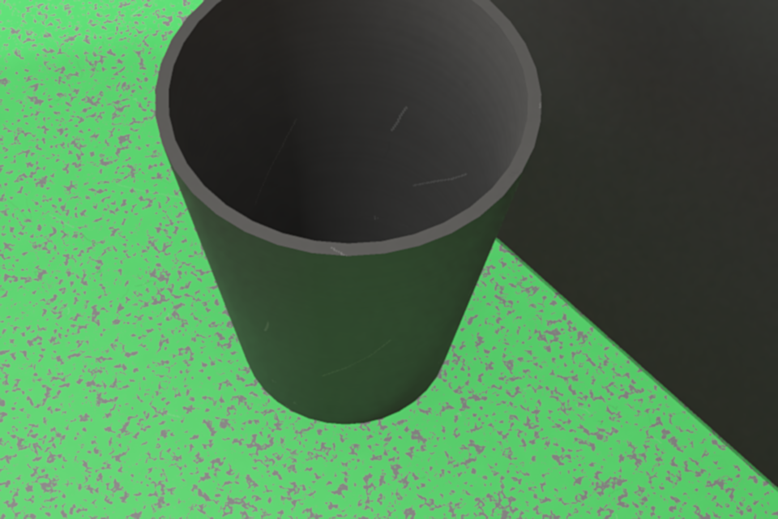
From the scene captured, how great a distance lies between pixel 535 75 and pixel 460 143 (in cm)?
4.8

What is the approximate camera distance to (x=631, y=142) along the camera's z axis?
1.732ft

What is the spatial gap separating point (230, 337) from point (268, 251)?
11.2cm

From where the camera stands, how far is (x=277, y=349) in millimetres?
347

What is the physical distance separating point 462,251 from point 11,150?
0.19 meters

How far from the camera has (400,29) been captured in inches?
13.59

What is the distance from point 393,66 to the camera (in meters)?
0.35

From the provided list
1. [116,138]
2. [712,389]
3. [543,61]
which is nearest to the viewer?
[116,138]

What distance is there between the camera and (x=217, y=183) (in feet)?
1.16

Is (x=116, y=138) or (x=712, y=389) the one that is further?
(x=712, y=389)

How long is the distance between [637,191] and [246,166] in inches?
8.82

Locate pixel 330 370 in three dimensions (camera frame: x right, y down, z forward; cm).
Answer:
(-1.5, 2.8, 34.9)

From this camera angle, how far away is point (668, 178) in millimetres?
523

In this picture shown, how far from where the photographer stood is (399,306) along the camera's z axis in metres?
0.32

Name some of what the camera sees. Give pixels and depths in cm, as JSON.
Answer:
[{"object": "cup", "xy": [347, 169], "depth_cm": 38.8}]

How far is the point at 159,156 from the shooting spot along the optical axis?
1.424ft

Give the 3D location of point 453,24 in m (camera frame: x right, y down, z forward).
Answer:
(0.016, -0.057, 0.335)

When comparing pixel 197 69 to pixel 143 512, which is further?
pixel 143 512
